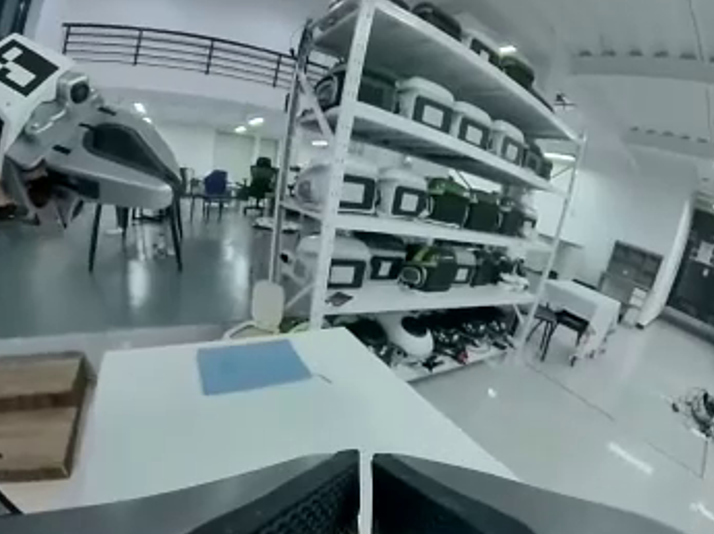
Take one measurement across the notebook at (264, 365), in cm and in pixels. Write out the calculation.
Real size ≈ 21.5 cm
Edge pixels: (200, 372), (302, 362)
Apparent size = √((302 − 200)² + (372 − 362)²) = 102 px
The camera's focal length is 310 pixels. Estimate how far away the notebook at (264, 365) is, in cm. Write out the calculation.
Distance = focal length × real size ÷ apparent size = 310 × 21.5 ÷ 102 = 65.3 cm
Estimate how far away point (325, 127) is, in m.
1.14
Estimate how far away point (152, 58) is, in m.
4.42
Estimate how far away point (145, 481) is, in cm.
33.6
